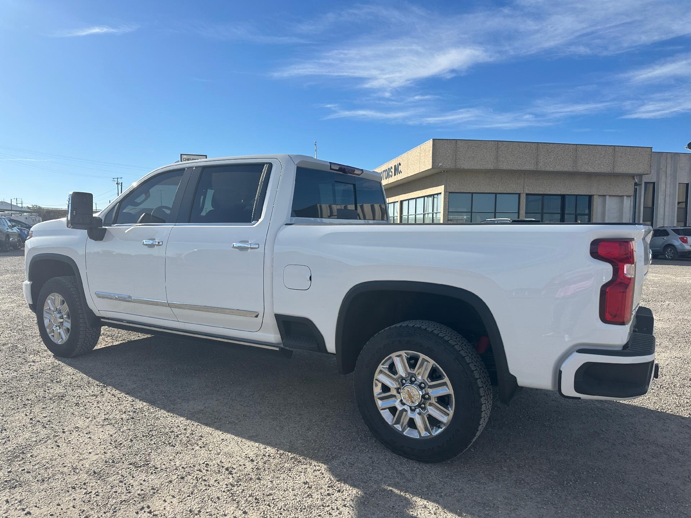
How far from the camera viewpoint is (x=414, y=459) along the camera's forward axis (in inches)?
113

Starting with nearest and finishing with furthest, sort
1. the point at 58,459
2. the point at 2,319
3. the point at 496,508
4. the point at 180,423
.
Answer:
the point at 496,508
the point at 58,459
the point at 180,423
the point at 2,319

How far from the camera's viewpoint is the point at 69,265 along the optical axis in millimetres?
4742

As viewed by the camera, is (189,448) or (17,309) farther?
(17,309)

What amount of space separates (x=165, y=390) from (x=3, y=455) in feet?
4.19

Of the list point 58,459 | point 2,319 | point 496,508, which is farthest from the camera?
point 2,319

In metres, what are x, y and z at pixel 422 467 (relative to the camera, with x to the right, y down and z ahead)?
(0.48, 1.30, 2.85)

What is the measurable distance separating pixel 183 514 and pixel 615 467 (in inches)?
101

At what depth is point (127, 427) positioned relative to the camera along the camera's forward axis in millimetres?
3334

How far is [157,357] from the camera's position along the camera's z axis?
5.07 metres

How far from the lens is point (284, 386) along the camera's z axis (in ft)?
13.7

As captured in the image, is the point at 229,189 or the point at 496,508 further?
the point at 229,189

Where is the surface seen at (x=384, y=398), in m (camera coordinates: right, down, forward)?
(0.25, 0.90, 2.95)

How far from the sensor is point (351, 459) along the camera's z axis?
115 inches

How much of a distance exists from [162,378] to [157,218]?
1.52 meters

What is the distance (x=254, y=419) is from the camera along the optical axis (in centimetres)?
348

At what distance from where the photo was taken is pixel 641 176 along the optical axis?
29984 millimetres

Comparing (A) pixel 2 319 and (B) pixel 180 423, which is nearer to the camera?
(B) pixel 180 423

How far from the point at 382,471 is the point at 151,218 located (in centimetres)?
298

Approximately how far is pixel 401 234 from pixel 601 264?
110 centimetres

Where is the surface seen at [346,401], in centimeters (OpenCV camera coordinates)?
(1, 121, 386)

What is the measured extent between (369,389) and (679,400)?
2898 millimetres

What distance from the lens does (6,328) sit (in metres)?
6.36
